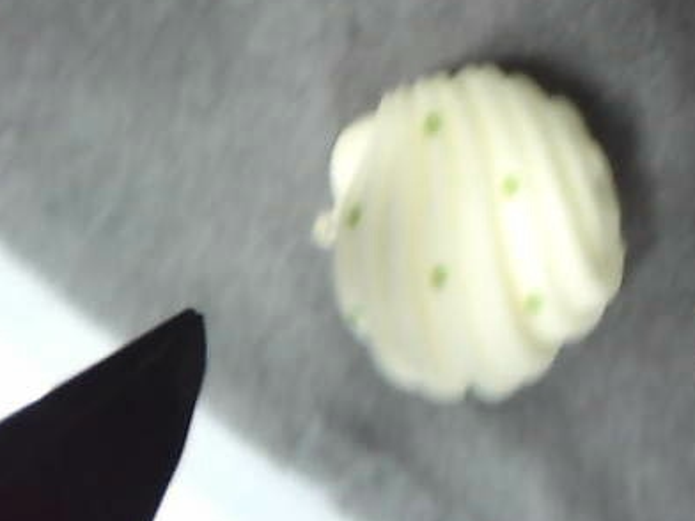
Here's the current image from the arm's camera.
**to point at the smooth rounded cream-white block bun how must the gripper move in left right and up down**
0.2cm to the right and 1.0cm up

